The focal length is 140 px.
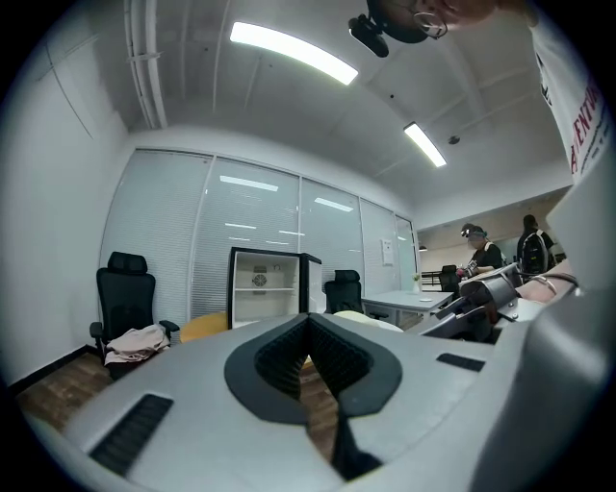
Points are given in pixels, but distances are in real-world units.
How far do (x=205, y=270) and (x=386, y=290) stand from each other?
254.7 centimetres

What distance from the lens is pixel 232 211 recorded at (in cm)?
133.9

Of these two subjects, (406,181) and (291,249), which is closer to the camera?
(291,249)

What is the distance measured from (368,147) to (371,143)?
4.34 inches

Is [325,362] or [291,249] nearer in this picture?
[325,362]

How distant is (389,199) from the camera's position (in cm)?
280.0

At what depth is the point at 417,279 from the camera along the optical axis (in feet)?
5.737

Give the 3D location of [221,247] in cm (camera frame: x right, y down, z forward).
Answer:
(-80.4, 2.7, 123.7)

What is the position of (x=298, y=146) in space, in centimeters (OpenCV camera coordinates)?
(-13.9, -146.4, 191.7)

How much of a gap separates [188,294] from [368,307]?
1.953 meters

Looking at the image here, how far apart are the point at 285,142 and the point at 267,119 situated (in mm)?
526

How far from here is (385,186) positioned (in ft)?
9.291

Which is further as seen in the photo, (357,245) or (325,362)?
(357,245)

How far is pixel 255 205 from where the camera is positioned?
57.73 inches

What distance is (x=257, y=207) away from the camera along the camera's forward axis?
4.823 ft

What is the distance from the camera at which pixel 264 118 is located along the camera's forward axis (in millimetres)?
1728

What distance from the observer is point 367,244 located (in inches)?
85.08

